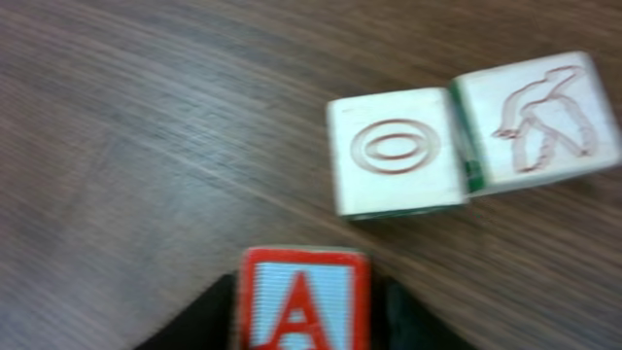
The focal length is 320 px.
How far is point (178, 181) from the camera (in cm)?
11.7
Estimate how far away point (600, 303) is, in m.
0.093
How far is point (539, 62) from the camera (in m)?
0.079
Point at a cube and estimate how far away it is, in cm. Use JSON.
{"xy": [540, 135], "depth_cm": 7.6}
